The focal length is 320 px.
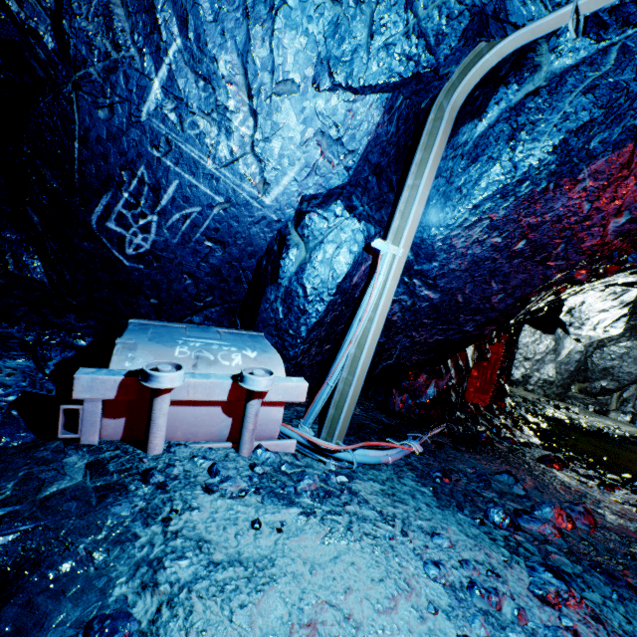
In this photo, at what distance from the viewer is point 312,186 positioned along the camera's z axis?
322 cm

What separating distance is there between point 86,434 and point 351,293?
265 cm

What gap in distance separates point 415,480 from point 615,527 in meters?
2.00

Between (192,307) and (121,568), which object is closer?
(121,568)

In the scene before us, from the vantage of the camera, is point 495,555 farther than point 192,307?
No

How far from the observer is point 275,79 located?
2609mm

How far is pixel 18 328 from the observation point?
288cm

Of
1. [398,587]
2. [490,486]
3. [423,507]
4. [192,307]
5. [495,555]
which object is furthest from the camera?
[192,307]

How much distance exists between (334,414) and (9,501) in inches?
88.0

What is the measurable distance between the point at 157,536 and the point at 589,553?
9.89 feet

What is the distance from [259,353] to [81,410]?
4.38ft

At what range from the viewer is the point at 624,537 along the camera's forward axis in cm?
282

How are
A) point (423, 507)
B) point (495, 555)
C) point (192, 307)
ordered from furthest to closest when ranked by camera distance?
point (192, 307) → point (423, 507) → point (495, 555)

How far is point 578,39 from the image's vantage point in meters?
2.16

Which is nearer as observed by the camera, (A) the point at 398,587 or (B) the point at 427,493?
(A) the point at 398,587

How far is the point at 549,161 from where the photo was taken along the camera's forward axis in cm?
246

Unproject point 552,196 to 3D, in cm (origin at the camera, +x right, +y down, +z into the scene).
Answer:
(197, -102, 267)

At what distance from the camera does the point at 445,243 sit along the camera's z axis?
308cm

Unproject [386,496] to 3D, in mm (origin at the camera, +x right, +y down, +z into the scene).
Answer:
(520, 1355, 2430)

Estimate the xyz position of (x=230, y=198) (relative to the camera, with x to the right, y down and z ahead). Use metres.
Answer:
(-0.87, -1.18, 3.14)

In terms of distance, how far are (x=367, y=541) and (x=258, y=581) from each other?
717 mm

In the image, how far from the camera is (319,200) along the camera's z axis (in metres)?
3.26

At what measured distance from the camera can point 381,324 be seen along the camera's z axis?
9.56 ft
